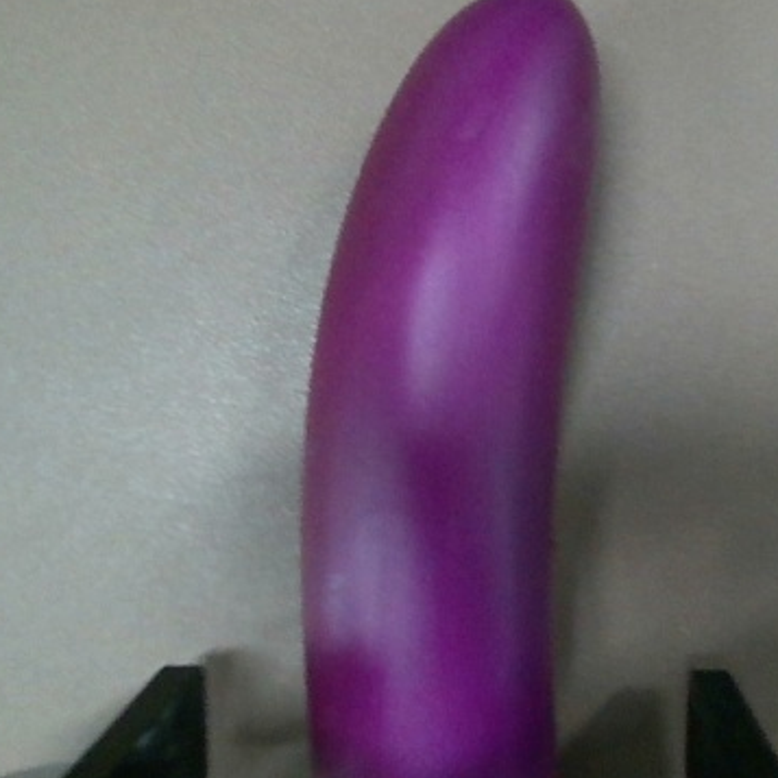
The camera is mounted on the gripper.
Fingertips to the eggplant located at (445, 445), what's the distance? Measure in cm. Leave out the unit.

6.5

